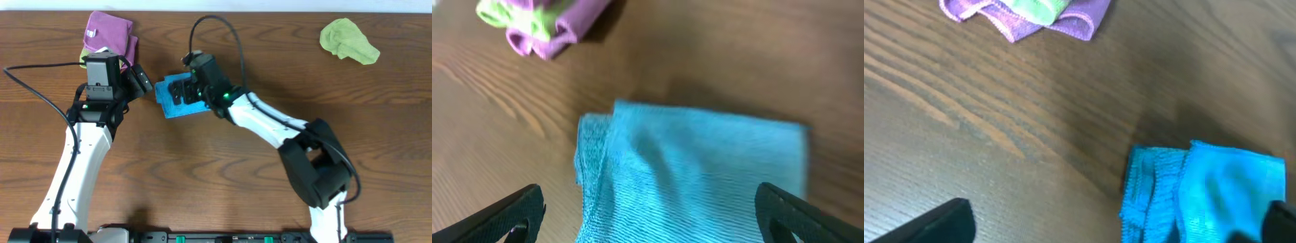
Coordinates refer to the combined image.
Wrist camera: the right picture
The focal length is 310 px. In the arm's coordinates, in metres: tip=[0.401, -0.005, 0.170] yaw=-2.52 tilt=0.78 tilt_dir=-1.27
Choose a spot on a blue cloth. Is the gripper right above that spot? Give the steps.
Blue cloth: pixel (1204, 211)
Spot straight below the gripper: (1049, 202)
Gap right in the image ≈ 0.111 m
Gap up in the image ≈ -0.006 m
Image right, in the arm's axes = (cos(yaw), sin(yaw)) = (cos(-2.52), sin(-2.52)) = (-0.813, -0.582)
Image up, in the arm's axes = (-sin(yaw), cos(yaw)) = (0.582, -0.813)
Move = gap right × image right + gap up × image up = 0.111 × (-0.813, -0.582) + (-0.006) × (0.582, -0.813) = (-0.094, -0.060) m
New position = tip + move = (0.401, -0.005) + (-0.094, -0.060) = (0.307, -0.065) m
Distance to move = √((-0.094)² + (-0.060)²) = 0.112 m
Lined up (within 0.02 m)? 0.112 ≥ 0.02, so no
